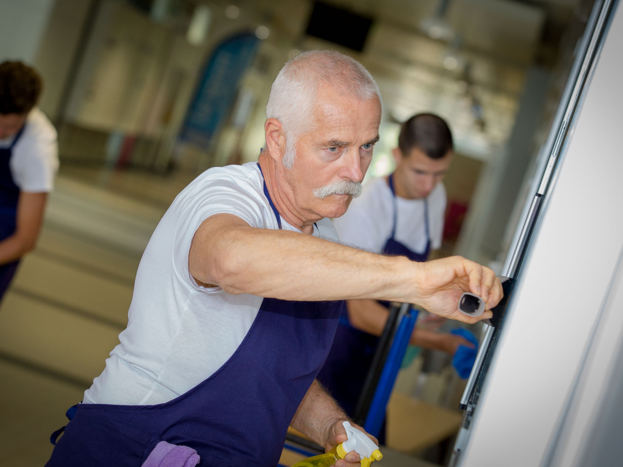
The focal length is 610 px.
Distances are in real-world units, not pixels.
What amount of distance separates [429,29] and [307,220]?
6347 mm

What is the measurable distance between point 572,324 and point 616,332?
73 mm

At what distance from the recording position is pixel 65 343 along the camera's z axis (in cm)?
374

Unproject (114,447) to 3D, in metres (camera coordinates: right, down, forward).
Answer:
(-0.35, 0.38, 1.06)

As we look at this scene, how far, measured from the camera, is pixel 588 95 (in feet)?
2.72

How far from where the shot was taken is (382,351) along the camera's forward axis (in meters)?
1.77

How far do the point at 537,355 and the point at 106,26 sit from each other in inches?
366

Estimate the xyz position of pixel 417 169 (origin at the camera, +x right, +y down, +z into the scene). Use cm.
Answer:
(39, -24, 225)

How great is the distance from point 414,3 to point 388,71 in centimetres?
579

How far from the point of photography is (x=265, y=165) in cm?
115

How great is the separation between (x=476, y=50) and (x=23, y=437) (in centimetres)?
897

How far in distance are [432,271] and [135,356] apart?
58 cm

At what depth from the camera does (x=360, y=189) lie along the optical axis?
1105 mm

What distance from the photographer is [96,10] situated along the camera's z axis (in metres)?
8.71

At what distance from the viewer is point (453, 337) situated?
2.05 m

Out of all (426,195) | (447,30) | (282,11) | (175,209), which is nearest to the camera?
(175,209)

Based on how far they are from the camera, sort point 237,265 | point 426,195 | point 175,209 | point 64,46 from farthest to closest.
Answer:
1. point 64,46
2. point 426,195
3. point 175,209
4. point 237,265

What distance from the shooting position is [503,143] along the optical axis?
28.8 ft

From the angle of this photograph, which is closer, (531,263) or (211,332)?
(531,263)

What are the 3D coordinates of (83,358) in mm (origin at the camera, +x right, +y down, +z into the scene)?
(-1368, 749, 3605)

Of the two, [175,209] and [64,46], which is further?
[64,46]

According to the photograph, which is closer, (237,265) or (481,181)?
(237,265)

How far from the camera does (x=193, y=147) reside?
548 inches
